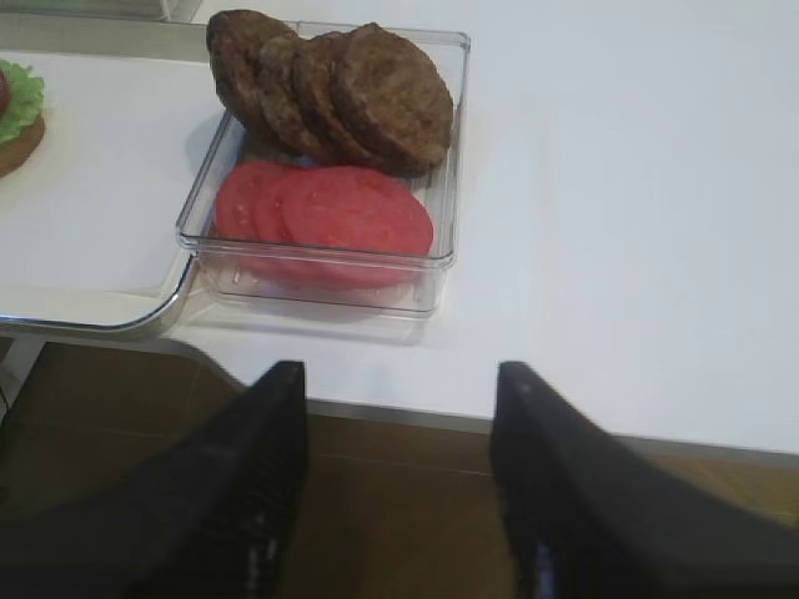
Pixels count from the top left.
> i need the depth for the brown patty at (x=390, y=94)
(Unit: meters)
0.352 meters.
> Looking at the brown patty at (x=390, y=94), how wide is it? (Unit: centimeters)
7.9 centimeters.
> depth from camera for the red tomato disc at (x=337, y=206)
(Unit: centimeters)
31.8 centimeters.
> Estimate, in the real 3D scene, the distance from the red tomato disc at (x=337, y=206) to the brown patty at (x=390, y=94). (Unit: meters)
0.082 meters.
